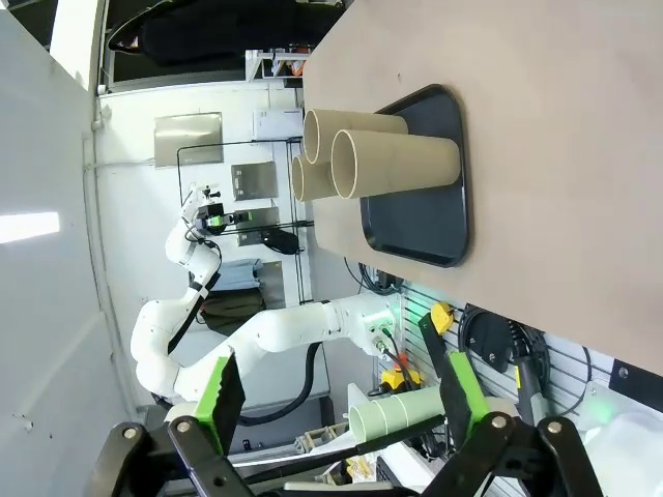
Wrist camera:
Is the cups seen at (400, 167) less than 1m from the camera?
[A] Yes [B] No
A

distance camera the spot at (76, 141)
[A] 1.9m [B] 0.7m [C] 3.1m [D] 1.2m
C

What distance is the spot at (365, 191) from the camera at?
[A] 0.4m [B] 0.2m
A

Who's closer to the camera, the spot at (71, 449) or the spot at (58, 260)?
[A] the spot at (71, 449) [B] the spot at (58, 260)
A

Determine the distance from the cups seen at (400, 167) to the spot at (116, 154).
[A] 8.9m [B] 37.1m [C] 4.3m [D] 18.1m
C

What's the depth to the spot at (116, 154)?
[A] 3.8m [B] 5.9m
A

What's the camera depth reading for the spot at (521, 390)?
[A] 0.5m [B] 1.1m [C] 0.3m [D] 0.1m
A

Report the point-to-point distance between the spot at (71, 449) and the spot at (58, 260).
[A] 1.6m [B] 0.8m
A

